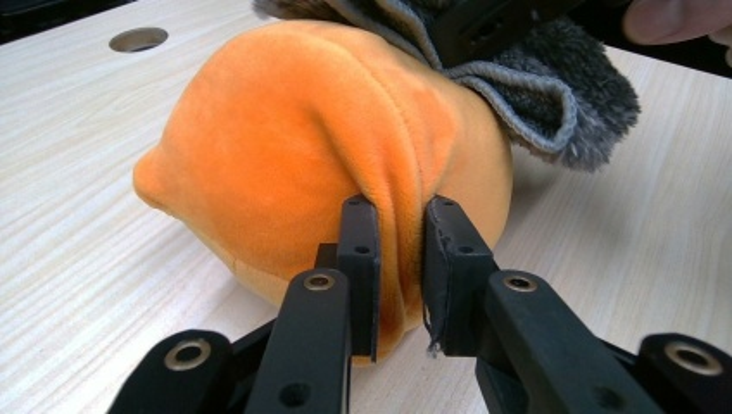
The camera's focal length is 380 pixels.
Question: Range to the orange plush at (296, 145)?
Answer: 9.7 centimetres, roughly.

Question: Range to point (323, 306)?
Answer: 6.4 centimetres, roughly.

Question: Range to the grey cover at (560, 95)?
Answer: 14.1 centimetres, roughly.

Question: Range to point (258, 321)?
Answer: 16.2 centimetres, roughly.

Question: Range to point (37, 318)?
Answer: 16.2 centimetres, roughly.

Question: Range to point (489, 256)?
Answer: 7.4 centimetres, roughly.

